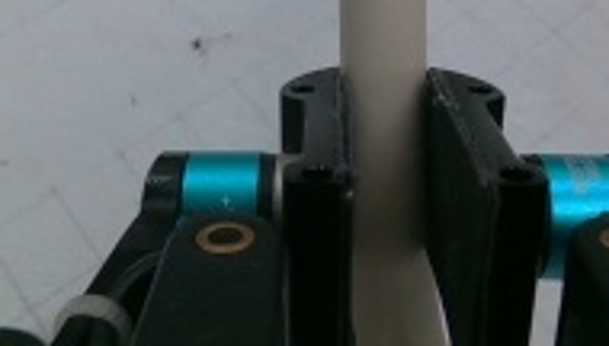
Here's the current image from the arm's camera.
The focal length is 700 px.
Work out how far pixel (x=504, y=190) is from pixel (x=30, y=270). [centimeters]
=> Looks like 13.5 cm.
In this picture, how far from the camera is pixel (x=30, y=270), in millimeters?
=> Depth: 174 mm.
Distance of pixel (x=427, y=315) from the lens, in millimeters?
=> Estimated at 102 mm.
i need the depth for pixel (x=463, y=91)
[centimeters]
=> Looks like 9.7 cm.
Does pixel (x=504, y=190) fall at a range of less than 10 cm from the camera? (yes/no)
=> yes
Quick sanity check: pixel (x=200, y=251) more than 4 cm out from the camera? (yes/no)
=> yes
